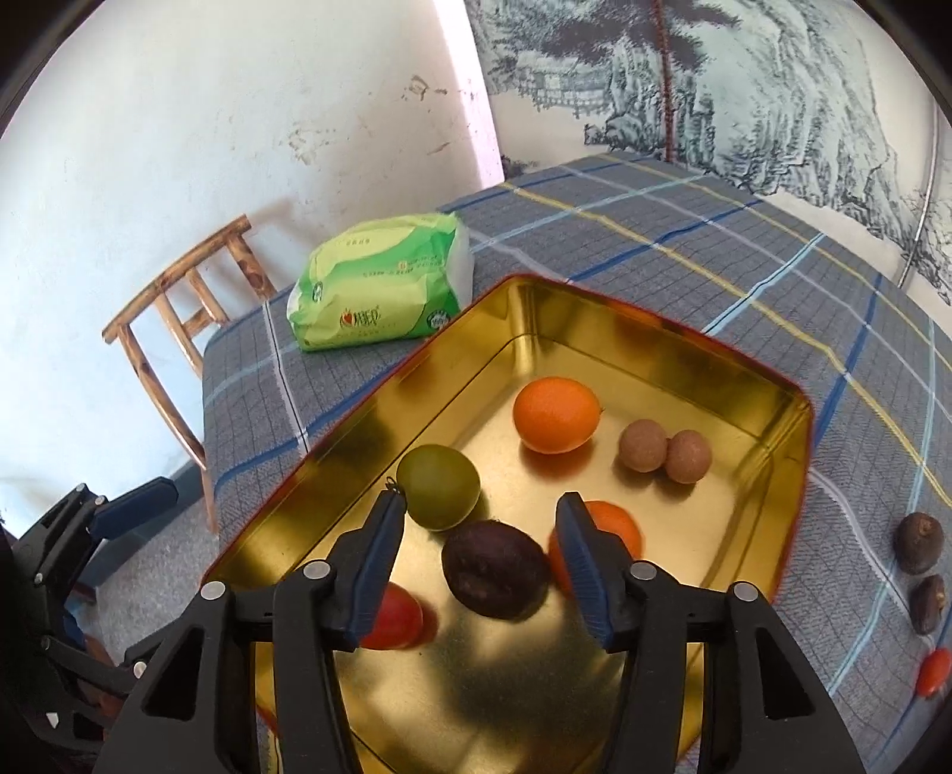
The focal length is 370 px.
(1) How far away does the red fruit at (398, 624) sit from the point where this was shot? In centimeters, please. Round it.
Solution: 12 cm.
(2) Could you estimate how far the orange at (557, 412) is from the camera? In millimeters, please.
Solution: 157 mm.
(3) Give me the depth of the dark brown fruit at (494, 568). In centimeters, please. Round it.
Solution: 12 cm.
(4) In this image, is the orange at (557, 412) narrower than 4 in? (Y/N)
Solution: Y.
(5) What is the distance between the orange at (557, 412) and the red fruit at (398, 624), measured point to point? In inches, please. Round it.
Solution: 4 in.
